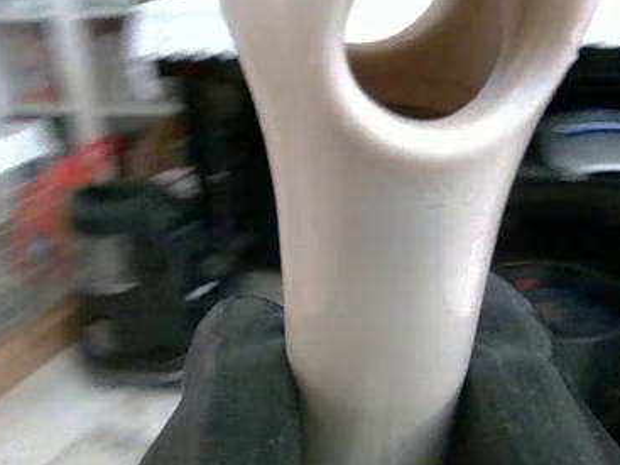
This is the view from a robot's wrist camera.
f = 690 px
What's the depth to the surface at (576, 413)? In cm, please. 6.7 cm.
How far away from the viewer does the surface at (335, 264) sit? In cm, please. 6.5 cm.
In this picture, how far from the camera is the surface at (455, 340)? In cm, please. 7.0 cm.
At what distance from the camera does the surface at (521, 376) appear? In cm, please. 7.1 cm.
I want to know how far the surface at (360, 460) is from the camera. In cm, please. 7.7 cm.
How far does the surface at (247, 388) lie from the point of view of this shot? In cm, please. 6.8 cm.
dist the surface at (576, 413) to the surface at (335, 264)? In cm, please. 2.8 cm.
